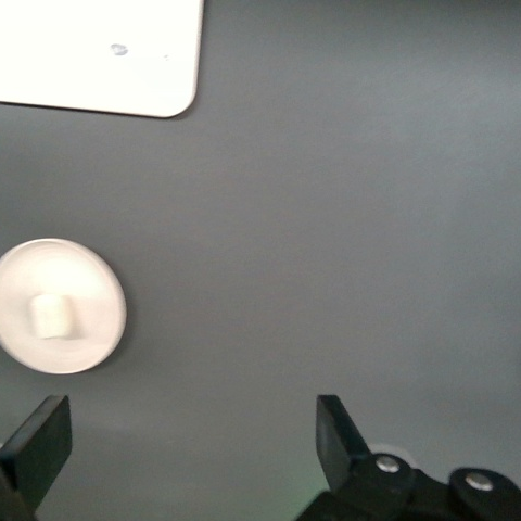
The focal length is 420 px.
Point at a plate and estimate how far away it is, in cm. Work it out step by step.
Pixel: (87, 342)
Opposite edges: (55, 239), (55, 373)
Apparent size = 373 - 239 = 134 px
Actual size ≈ 20.1 cm
Distance from the camera = focal length * actual size / apparent size = 420 * 20.1 / 134 = 63.0 cm
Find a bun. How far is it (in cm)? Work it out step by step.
Pixel: (51, 316)
Opposite edges: (52, 294), (52, 338)
Apparent size = 338 - 294 = 44 px
Actual size ≈ 6.1 cm
Distance from the camera = focal length * actual size / apparent size = 420 * 6.1 / 44 = 58.2 cm
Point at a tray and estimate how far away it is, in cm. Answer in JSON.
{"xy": [80, 54], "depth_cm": 54.5}
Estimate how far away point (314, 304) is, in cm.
58.5
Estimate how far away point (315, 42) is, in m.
0.524
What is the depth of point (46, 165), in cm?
57.7
